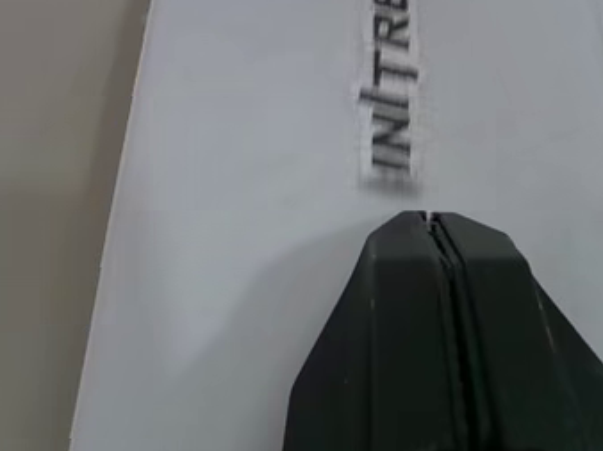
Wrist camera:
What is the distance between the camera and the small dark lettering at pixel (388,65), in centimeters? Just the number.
10.8

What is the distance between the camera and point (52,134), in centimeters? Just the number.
12.9

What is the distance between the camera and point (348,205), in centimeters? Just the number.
9.9

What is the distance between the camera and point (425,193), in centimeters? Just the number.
10.0

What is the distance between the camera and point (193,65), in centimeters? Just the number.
11.0

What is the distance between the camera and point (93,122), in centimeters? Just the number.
12.7

